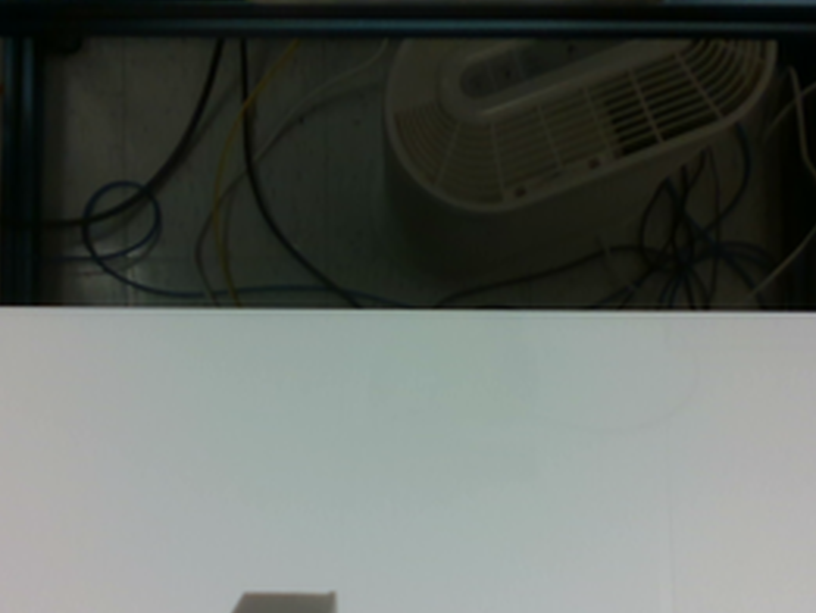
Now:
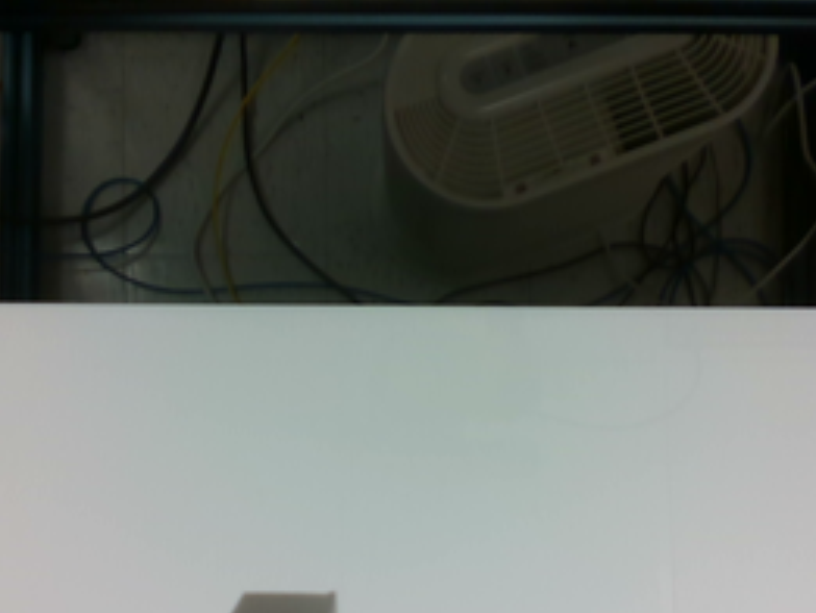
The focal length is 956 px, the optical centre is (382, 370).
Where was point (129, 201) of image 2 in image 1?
[130, 205]
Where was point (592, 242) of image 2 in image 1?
[592, 245]
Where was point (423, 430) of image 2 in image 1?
[422, 432]
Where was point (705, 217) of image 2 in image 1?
[704, 220]
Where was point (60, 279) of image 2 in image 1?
[62, 282]
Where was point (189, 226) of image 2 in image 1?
[189, 230]
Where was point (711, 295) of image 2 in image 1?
[710, 298]
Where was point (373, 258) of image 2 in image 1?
[373, 261]
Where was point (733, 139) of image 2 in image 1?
[732, 142]
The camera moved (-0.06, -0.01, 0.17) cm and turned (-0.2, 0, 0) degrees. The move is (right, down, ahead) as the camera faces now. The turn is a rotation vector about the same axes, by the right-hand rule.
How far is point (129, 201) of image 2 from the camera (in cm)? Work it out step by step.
In image 1: (130, 205)
Lens distortion: small
Corrected for the turn = (130, 205) rotated by (0.2, 0, 0) degrees = (130, 202)
Shift in x = 130 − 129 = 1 px, too small to triangulate
Depth by eye ≈ 140.7 cm
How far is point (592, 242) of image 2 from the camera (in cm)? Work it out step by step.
In image 1: (592, 245)
Lens distortion: small
Corrected for the turn = (592, 245) rotated by (0.2, 0, 0) degrees = (592, 242)
Shift in x = 592 − 592 = 0 px, too small to triangulate
Depth by eye ≈ 136.5 cm
